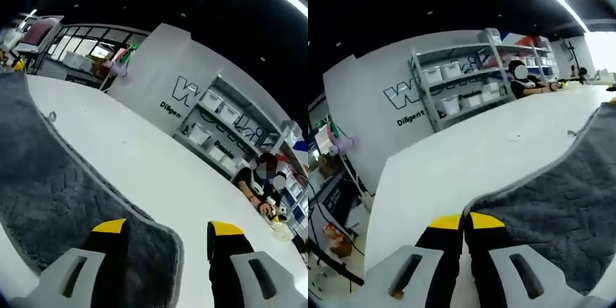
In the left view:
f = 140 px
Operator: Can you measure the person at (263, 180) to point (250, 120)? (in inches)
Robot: 65.6 inches
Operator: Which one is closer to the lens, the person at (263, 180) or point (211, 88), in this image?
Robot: The person at (263, 180)
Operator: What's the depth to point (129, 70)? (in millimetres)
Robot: 2425 millimetres
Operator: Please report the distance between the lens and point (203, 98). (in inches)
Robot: 70.6 inches
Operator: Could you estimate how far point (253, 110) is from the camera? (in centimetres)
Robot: 180.7 centimetres
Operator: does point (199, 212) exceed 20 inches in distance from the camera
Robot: No
